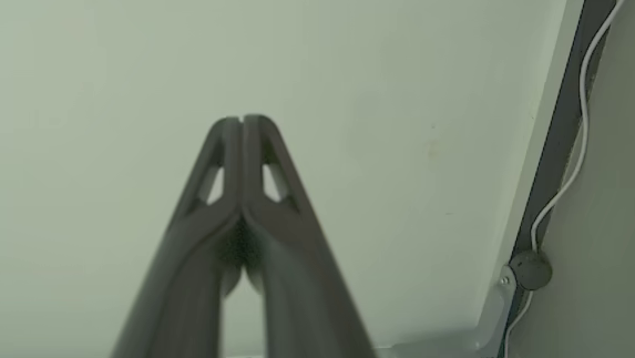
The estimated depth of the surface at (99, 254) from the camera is 0.791 meters.
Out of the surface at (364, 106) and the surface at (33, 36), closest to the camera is the surface at (33, 36).
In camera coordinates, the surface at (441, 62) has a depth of 0.715 meters.
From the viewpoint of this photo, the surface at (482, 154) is 0.817 meters away.
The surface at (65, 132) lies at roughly 0.661 meters from the camera.
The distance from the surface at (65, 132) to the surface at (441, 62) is 0.489 meters.
